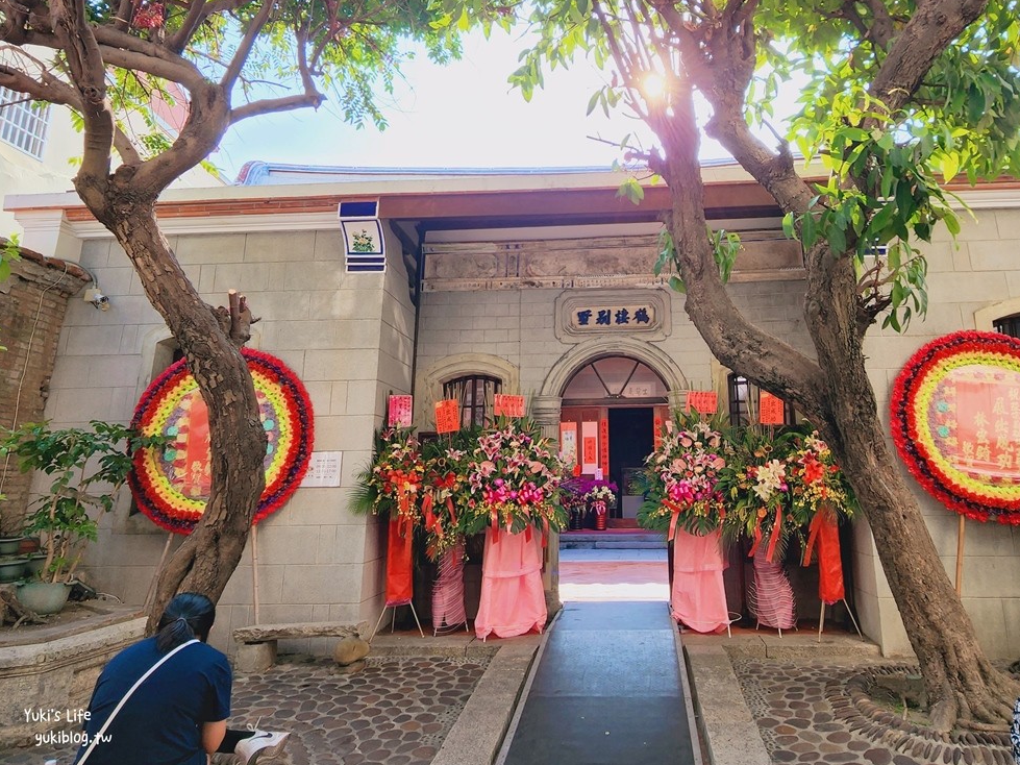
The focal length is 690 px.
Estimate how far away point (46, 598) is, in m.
4.820
